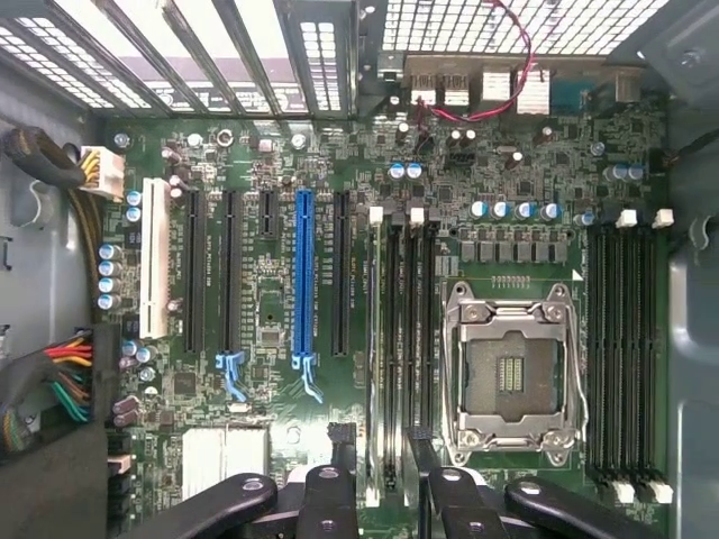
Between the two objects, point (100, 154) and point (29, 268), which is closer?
point (29, 268)

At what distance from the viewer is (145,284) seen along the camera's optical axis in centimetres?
23.7

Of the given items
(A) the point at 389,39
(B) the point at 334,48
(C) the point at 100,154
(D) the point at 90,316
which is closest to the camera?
(B) the point at 334,48

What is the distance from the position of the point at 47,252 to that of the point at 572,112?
29.4 centimetres

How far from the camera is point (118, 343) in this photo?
0.246m

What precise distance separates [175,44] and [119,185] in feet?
0.337

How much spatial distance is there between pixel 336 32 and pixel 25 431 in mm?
206

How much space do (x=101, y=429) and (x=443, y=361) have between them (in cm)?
18.2

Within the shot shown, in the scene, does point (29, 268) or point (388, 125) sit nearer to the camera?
point (29, 268)

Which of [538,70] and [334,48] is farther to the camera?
[538,70]

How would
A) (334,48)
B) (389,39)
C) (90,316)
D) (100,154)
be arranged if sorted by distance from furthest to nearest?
(90,316) > (100,154) > (389,39) > (334,48)

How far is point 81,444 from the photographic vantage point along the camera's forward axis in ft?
0.676

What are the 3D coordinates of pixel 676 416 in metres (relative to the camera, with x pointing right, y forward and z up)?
(0.179, 0.246, -0.080)

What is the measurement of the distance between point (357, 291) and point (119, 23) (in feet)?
0.533

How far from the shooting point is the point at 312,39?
6.67 inches

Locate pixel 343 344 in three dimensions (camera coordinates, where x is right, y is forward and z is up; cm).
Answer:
(-0.9, 24.8, -3.9)

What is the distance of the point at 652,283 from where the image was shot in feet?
0.819

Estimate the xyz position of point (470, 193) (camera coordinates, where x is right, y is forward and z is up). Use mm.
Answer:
(64, 254, 47)

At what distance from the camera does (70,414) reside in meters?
0.224

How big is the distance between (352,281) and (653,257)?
0.172 metres

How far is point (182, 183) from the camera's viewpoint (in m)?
0.245

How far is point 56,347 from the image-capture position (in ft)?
0.690

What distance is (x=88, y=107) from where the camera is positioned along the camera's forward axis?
0.780 ft
